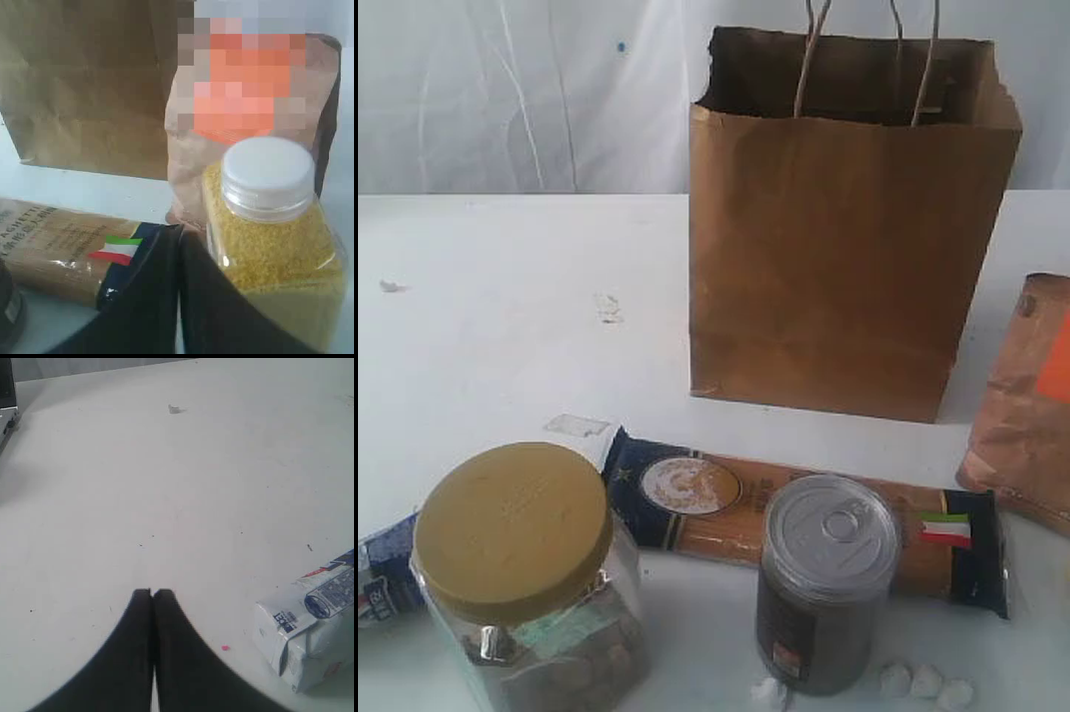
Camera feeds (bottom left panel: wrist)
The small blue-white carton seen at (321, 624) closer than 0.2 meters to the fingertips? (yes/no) yes
